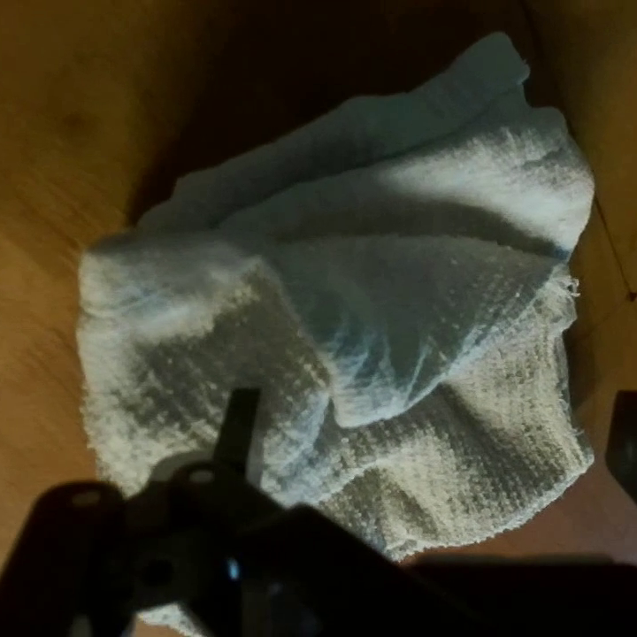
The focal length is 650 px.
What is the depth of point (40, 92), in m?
0.15
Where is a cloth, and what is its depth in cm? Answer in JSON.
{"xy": [338, 277], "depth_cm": 15.5}
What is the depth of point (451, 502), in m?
0.24
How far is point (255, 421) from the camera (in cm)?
13.9
